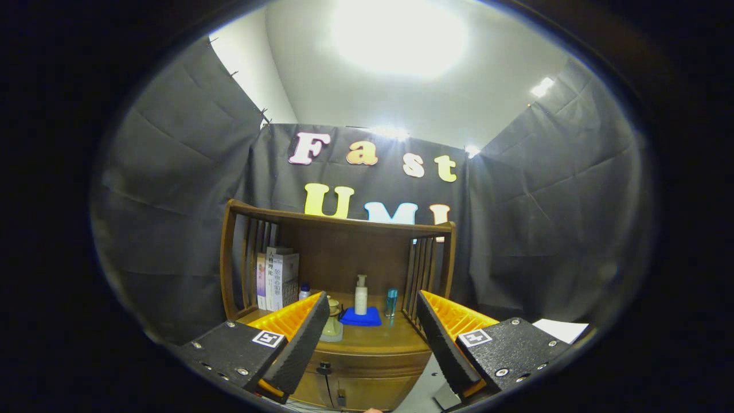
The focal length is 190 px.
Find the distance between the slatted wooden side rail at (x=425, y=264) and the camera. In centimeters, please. About 53.2 centimeters from the camera.
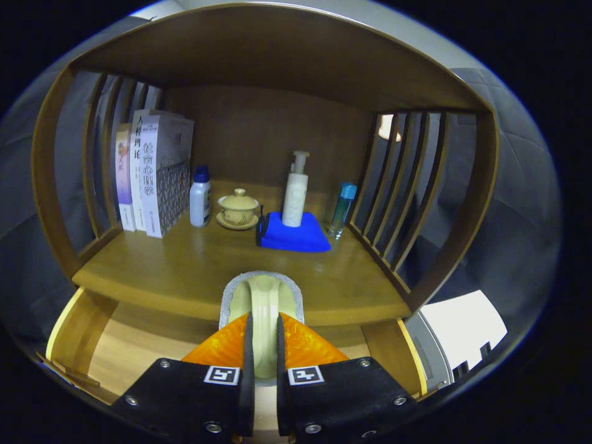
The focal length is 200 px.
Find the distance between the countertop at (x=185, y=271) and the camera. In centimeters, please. About 25.1 centimeters from the camera.
